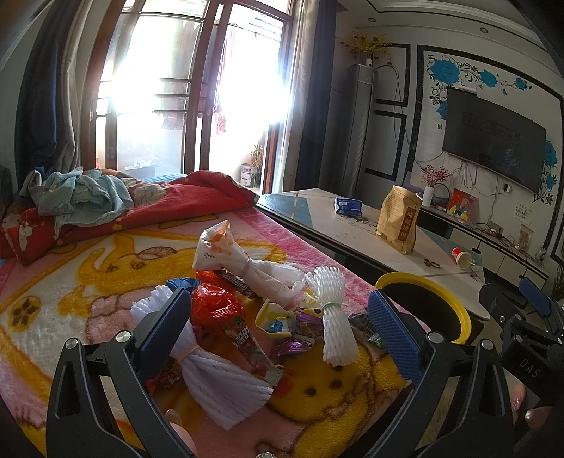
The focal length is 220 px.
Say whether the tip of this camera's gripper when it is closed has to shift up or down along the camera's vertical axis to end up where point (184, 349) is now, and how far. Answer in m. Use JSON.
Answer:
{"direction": "down", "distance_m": 0.072}

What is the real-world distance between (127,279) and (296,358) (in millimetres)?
286

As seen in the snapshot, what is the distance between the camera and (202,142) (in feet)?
5.19

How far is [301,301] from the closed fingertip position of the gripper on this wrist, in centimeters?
15.1

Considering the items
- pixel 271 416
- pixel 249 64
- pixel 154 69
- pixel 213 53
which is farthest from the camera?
pixel 249 64

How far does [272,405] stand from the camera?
0.16 meters

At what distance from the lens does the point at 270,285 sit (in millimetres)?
270

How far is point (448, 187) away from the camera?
171.9cm

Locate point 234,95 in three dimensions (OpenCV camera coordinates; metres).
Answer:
(-0.526, -1.578, 2.120)

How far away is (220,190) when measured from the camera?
61.7 centimetres

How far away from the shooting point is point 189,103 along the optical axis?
1330 mm

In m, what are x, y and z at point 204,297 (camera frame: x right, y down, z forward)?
(-0.078, 0.068, 0.207)

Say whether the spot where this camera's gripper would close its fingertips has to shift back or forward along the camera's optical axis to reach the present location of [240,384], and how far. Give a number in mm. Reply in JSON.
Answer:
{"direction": "forward", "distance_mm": 20}

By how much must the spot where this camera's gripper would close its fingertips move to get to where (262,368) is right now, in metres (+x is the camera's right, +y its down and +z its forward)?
(-0.017, 0.097, 0.048)

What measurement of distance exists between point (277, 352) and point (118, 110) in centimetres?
169.1

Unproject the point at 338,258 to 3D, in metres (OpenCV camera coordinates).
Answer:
(0.237, 0.107, 0.849)

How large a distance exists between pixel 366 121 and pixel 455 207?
130.8 centimetres

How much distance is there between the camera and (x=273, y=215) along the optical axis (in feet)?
3.53

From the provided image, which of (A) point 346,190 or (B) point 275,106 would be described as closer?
(B) point 275,106

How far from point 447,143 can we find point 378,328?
240.4 centimetres

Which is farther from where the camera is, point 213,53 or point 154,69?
point 213,53

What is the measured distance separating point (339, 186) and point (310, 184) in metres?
0.37

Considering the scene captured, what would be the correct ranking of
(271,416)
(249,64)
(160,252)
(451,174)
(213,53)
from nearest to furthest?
(271,416) → (160,252) → (213,53) → (451,174) → (249,64)

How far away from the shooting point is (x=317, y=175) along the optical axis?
87.76 inches

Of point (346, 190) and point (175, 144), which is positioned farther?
point (346, 190)

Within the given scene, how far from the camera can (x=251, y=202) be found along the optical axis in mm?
632

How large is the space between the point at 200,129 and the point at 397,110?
2.10 metres
